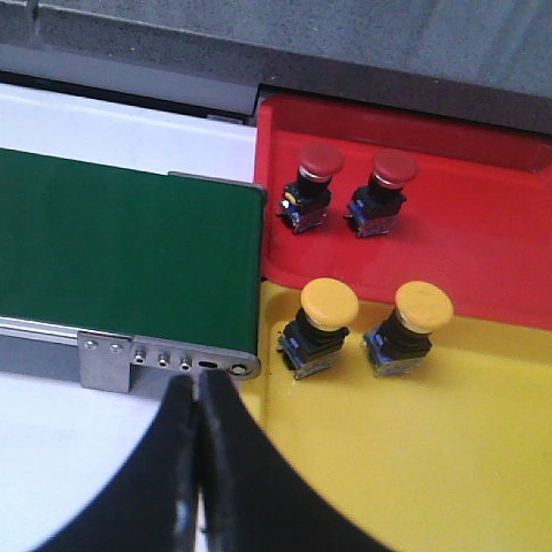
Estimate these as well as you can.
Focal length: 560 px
direction to move the yellow button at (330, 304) to reach the yellow plastic tray at (443, 457), left or right: right
Relative to the red plastic tray at (481, 230), the yellow button at (330, 304) is, in the camera's directions, 18.0cm left, 5.6cm down and 17.0cm back.
In this shot, the vertical image direction of the yellow plastic tray at (443, 457) with respect to the yellow button is down.
